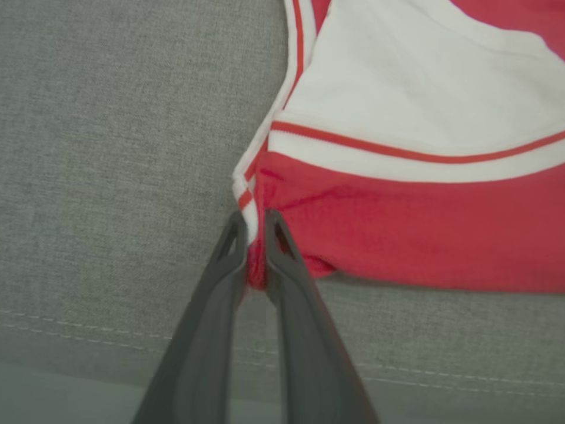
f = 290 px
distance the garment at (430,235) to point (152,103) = 13.9 centimetres.
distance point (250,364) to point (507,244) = 12.6 centimetres.
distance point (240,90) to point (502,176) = 13.2 centimetres.
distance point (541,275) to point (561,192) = 4.2 centimetres.
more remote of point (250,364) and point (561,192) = Point (561,192).
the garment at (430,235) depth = 13.5 centimetres.
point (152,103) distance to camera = 12.5 centimetres.
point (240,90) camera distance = 13.4 centimetres.
